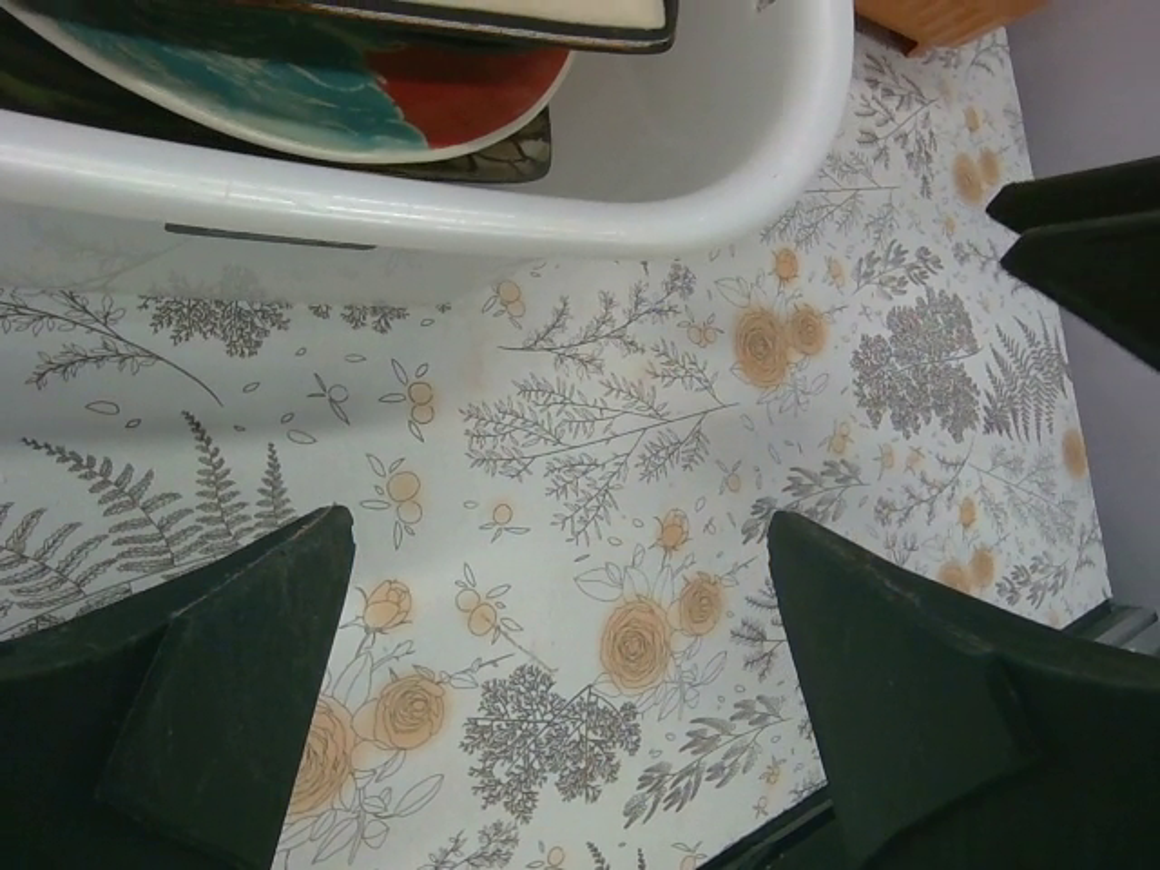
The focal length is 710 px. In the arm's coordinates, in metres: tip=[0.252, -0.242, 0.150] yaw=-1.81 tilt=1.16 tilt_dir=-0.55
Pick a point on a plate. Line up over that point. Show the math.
Plate: at (332, 89)
Going straight down, the gripper lands at: (356, 545)
Error right in the image: about -0.036 m
Error up in the image: about 0.128 m
Image right, in the arm's axes = (cos(yaw), sin(yaw)) = (cos(-1.81), sin(-1.81)) = (-0.237, -0.972)
Image up, in the arm's axes = (-sin(yaw), cos(yaw)) = (0.972, -0.237)
Move = error right * image right + error up * image up = -0.036 * (-0.237, -0.972) + 0.128 * (0.972, -0.237) = (0.133, 0.005) m
New position = tip + move = (0.252, -0.242) + (0.133, 0.005) = (0.385, -0.237) m
Distance to move = sqrt(0.133^2 + 0.005^2) = 0.133 m
Lined up before the move (within 0.02 m)? 0.133 >= 0.02, so no
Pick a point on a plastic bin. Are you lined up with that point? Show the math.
Plastic bin: at (686, 145)
Going straight down, the gripper lands at: (356, 545)
Error right in the image: about 0.055 m
Error up in the image: about 0.116 m
Image right, in the arm's axes = (cos(yaw), sin(yaw)) = (cos(-1.81), sin(-1.81)) = (-0.237, -0.972)
Image up, in the arm's axes = (-sin(yaw), cos(yaw)) = (0.972, -0.237)
Move = error right * image right + error up * image up = 0.055 * (-0.237, -0.972) + 0.116 * (0.972, -0.237) = (0.100, -0.081) m
New position = tip + move = (0.252, -0.242) + (0.100, -0.081) = (0.352, -0.323) m
Distance to move = sqrt(0.100^2 + (-0.081)^2) = 0.129 m
Lined up (within 0.02 m)? 0.129 >= 0.02, so no
